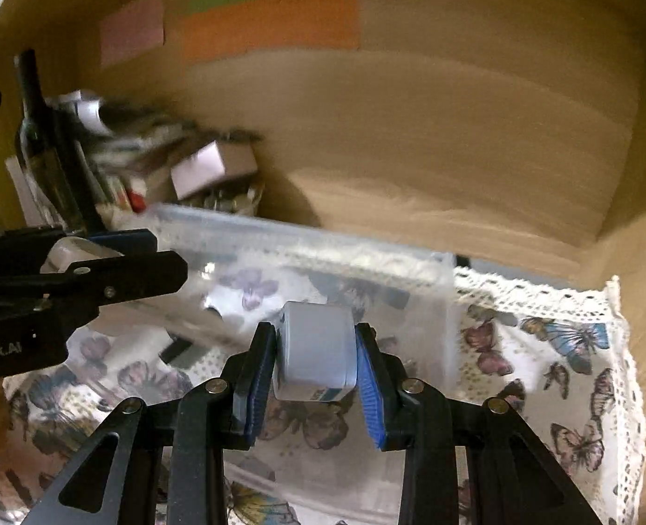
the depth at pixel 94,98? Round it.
Depth: 0.19 m.
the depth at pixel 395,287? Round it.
Depth: 0.26 m.
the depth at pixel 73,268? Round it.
Depth: 0.08 m.
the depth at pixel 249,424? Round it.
Depth: 0.07 m.
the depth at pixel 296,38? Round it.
Depth: 0.22 m.
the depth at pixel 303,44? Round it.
Depth: 0.22 m.
